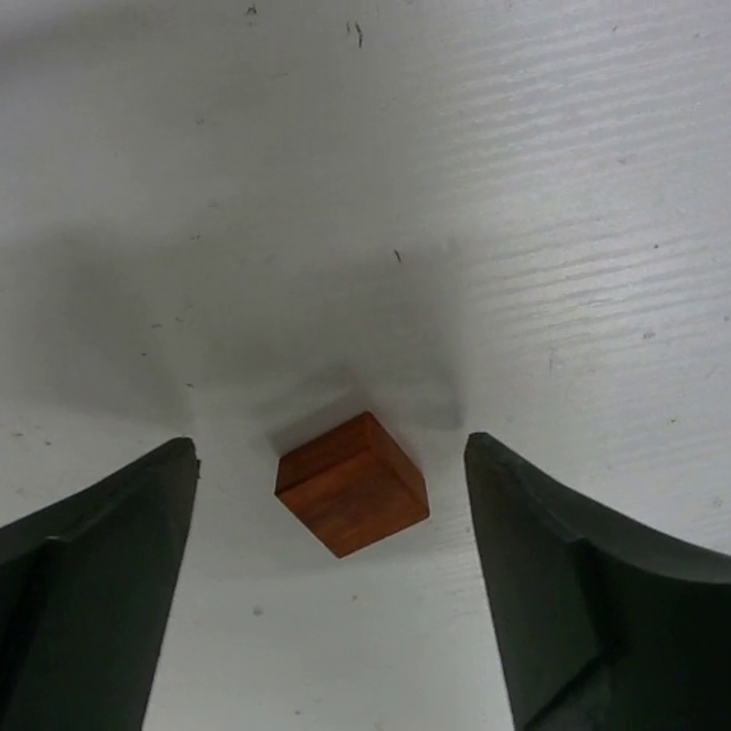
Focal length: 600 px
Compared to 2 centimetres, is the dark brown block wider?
yes

